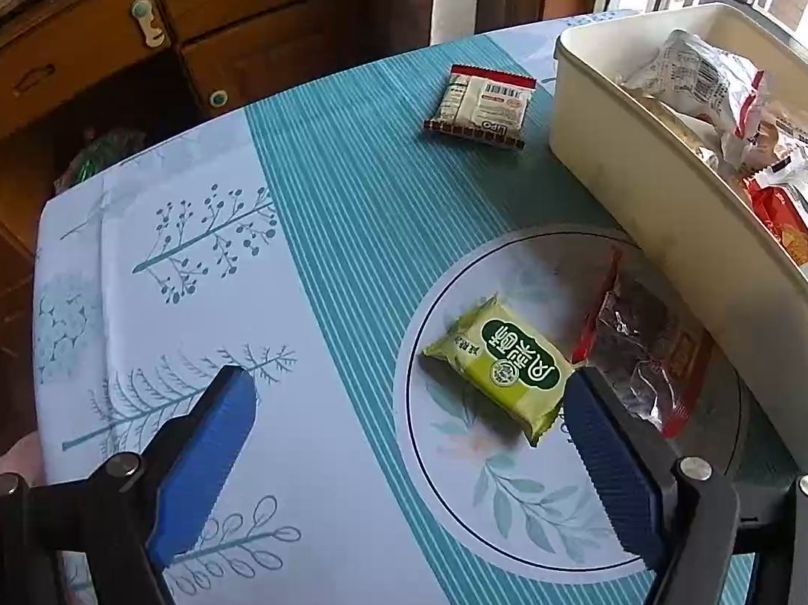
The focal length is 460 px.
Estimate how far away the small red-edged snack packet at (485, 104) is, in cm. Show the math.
True size ≈ 6.2 cm
Edges: (442, 96), (525, 113)
Size in the image = sqrt((525 - 442)^2 + (113 - 96)^2) = 85 px
Depth = focal length * true size / size in the image = 460 * 6.2 / 85 = 33.6 cm
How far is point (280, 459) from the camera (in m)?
0.206
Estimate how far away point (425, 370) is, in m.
0.230
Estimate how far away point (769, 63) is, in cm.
28.6
